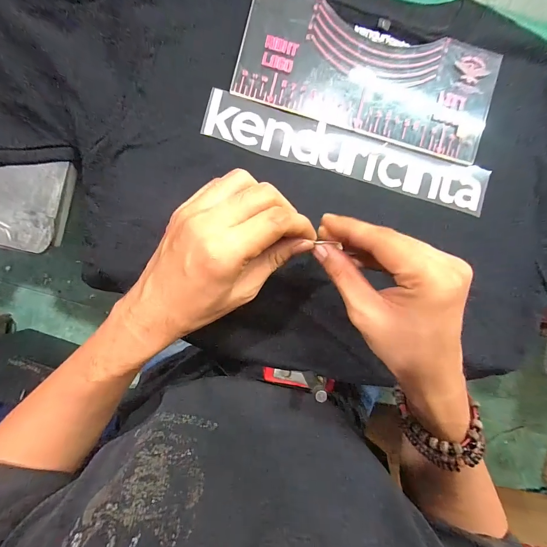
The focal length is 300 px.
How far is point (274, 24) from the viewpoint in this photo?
0.943ft

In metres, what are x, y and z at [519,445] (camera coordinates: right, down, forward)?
(1.027, 0.719, 1.236)

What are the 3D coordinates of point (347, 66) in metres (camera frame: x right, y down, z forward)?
(0.074, -0.208, 0.298)

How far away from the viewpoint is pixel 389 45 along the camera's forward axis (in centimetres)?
30.1

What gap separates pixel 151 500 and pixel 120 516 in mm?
17

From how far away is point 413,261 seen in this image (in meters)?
0.182

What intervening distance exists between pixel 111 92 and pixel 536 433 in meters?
1.912

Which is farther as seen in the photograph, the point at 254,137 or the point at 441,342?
the point at 254,137

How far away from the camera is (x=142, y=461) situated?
204 mm

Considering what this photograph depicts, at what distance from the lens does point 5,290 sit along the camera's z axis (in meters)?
1.135

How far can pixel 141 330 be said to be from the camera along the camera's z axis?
0.210 metres

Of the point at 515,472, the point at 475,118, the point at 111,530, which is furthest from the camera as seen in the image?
the point at 515,472

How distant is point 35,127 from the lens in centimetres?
27.1

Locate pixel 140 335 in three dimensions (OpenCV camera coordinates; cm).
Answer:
(-9.5, 4.4, 21.3)

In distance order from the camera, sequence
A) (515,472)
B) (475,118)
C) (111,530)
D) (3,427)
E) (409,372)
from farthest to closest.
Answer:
(515,472) > (475,118) > (3,427) > (409,372) > (111,530)

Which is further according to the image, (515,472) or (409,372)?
(515,472)

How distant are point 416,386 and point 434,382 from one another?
0.014m

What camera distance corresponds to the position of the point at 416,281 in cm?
18.3

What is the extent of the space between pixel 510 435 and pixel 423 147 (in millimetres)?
1479

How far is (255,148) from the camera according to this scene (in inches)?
11.64

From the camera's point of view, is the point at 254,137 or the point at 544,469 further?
the point at 544,469

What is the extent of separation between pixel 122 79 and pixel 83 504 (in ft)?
1.100

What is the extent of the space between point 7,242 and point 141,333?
19.1 cm
